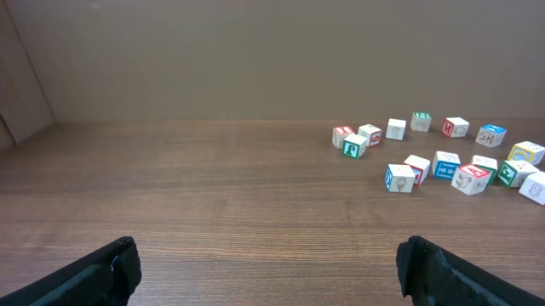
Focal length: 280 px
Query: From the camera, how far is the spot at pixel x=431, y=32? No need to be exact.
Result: Estimated at 52 cm.
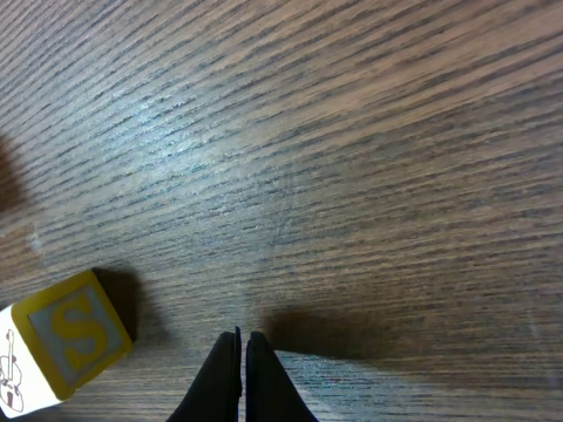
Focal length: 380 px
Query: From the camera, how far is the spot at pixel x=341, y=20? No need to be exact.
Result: Estimated at 8 cm.
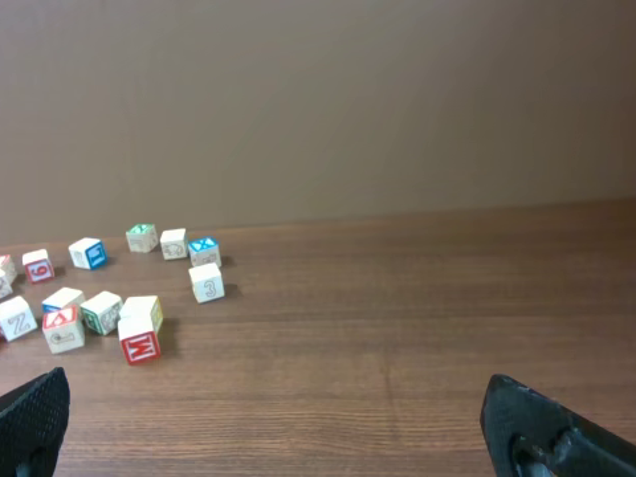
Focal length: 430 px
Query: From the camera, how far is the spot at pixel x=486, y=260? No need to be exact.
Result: Estimated at 51 cm.
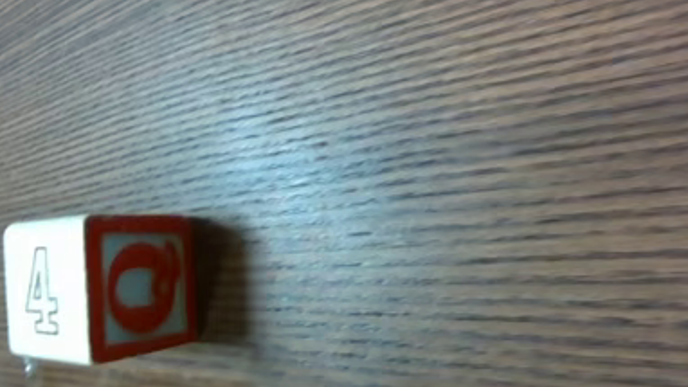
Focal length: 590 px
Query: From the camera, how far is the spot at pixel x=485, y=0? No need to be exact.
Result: Estimated at 10 cm.
